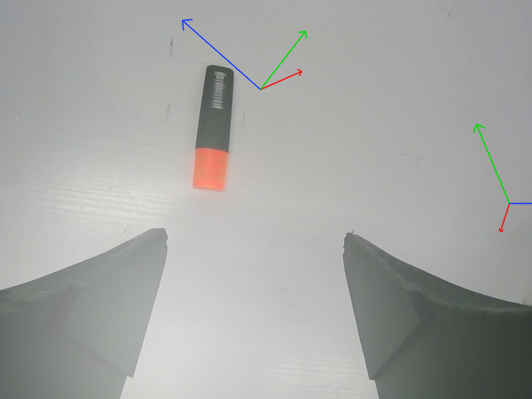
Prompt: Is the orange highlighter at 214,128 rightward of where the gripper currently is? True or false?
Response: False

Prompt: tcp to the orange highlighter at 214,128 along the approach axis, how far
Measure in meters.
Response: Approx. 0.134 m

